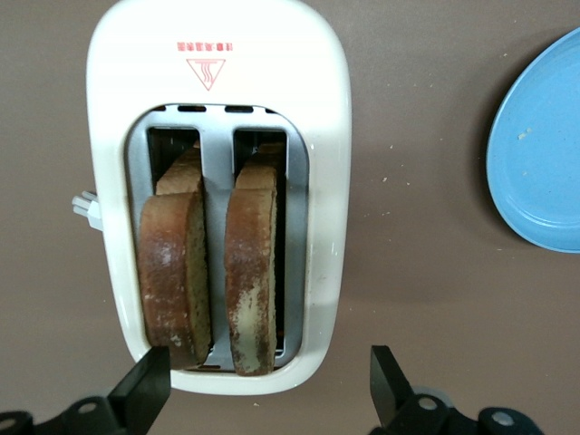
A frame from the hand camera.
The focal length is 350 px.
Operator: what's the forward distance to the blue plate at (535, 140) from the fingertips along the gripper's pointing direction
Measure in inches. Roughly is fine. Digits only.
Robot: 6
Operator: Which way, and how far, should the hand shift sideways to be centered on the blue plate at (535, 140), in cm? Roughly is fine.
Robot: right: 23
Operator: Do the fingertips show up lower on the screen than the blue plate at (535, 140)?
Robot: yes
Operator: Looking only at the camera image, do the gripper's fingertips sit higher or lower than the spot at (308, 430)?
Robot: higher
